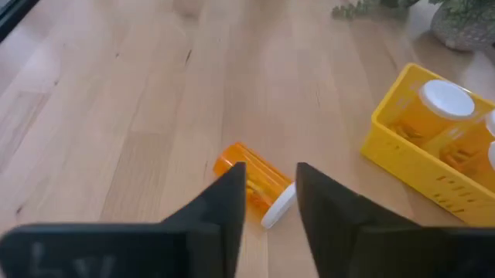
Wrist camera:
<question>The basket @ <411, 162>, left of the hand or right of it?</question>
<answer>right</answer>
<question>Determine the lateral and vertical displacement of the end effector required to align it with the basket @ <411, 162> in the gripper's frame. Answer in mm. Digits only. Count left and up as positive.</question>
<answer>[-136, -42]</answer>
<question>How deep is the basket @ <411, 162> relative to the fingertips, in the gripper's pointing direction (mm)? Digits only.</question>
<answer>105</answer>
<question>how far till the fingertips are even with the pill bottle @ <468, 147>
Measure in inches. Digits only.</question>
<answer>5.0</answer>
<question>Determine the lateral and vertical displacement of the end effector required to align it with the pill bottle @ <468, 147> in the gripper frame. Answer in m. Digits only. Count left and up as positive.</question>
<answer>[-0.203, -0.036]</answer>
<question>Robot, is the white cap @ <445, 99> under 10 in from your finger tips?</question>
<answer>Yep.</answer>
